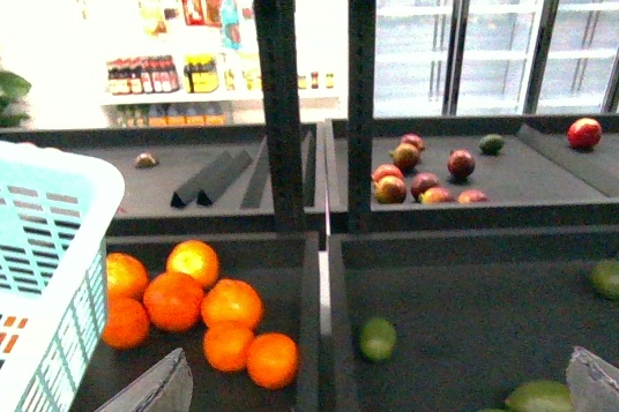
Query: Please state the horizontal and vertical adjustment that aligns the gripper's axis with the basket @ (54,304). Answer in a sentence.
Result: The gripper should go 19.2 cm to the left and 10.8 cm down.
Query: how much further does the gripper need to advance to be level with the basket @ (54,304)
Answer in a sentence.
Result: That'd be 17.0 cm.
